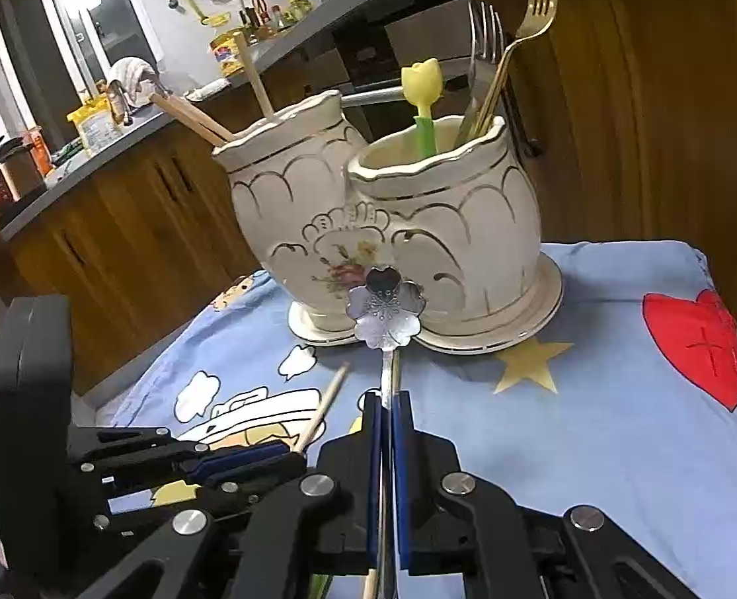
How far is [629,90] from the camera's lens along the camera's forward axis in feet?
0.89

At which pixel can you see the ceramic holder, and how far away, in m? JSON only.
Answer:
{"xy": [454, 231], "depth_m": 0.170}

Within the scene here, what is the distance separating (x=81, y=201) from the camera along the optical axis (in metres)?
1.08

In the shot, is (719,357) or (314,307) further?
(314,307)

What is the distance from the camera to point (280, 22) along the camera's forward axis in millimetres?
1309

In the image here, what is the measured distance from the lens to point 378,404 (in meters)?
0.12

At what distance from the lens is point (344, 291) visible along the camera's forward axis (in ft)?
0.76

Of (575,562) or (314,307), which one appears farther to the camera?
(314,307)

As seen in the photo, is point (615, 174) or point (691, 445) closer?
point (691, 445)

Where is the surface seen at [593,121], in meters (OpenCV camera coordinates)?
(0.219, -0.177, 0.329)

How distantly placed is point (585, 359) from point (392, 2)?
713 mm

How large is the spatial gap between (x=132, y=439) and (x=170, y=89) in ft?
5.74

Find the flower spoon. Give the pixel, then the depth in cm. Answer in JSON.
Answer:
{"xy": [388, 307], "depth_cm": 14.2}

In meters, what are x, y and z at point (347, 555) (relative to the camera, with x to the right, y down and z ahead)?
(-0.004, 0.048, 0.066)

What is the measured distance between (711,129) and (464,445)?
0.31 m

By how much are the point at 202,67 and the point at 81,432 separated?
1.80 m

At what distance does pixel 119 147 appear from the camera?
3.500ft

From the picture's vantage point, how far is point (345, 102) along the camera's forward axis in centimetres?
67.7

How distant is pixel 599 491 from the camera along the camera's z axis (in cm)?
13.4
